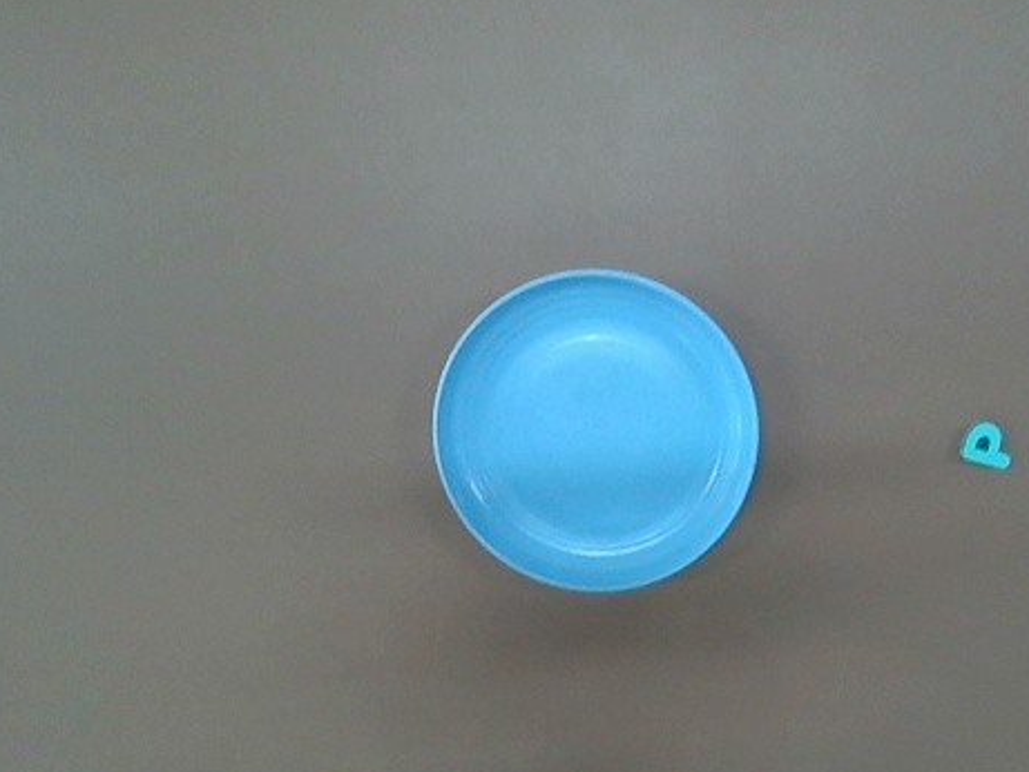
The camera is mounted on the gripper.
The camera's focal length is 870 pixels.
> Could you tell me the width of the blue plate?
Approximately 0.196 metres.
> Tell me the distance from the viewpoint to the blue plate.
About 0.541 metres from the camera.
